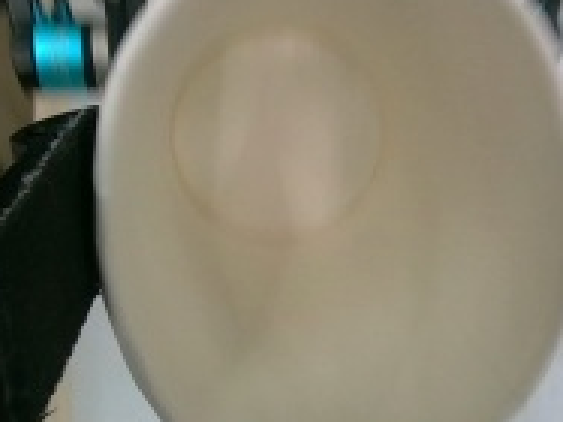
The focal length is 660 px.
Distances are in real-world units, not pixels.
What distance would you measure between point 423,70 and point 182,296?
0.063m

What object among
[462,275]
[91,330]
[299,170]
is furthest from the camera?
[91,330]

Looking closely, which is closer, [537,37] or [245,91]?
[537,37]

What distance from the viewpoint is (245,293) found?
0.134 meters

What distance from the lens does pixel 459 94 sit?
0.122 meters

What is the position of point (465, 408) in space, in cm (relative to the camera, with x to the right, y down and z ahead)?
(3.1, 3.3, 11.0)

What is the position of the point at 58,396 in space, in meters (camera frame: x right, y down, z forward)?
(-0.071, 0.059, 0.212)

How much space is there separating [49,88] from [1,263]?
6.4 centimetres

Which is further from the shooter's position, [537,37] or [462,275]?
[462,275]

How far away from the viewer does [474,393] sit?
111mm

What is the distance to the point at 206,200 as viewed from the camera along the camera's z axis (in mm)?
146

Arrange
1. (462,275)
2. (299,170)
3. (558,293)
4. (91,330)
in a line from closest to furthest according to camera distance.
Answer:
(558,293) < (462,275) < (299,170) < (91,330)

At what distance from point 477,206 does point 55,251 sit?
7.9cm

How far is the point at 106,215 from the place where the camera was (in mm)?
89

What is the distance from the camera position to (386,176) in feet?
0.470

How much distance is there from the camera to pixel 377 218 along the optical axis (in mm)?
142

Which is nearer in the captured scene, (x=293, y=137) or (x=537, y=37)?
(x=537, y=37)

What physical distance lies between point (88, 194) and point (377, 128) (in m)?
0.070

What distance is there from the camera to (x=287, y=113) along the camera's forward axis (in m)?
0.142

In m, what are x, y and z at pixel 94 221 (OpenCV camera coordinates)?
(-0.026, 0.001, 0.093)

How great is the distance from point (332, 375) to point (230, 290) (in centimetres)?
2.7

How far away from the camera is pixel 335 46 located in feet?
0.437
